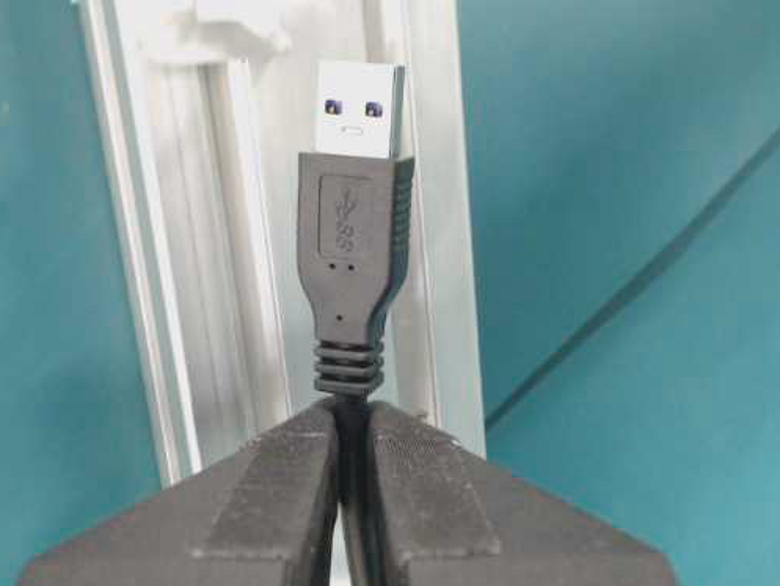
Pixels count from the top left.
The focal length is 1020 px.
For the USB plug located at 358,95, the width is 12 millimeters.
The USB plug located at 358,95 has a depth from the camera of 142 millimeters.
